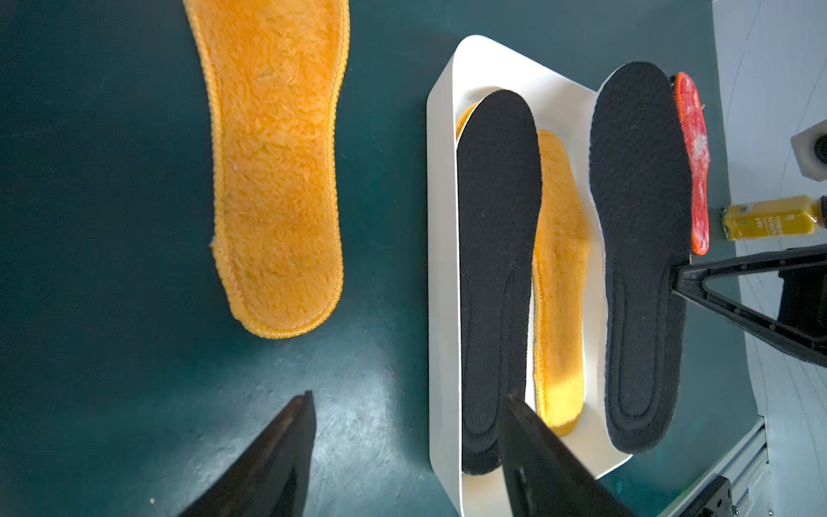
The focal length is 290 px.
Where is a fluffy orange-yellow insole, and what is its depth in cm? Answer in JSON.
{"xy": [271, 45], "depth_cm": 14.4}
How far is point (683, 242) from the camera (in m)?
0.189
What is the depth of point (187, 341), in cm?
12.8
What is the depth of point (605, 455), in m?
0.213
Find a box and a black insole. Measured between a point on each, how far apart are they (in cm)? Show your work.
Box: pixel (483, 69), depth ≈ 19.0 cm
Black insole: pixel (638, 160), depth ≈ 18.0 cm
Gap in the image plane ≈ 11.1 cm
Depth gap = 19.0 - 18.0 = 1.0 cm
Distance = sqrt(gap in the image plane^2 + depth gap^2) = sqrt(11.1^2 + 1.0^2) = 11.1 cm
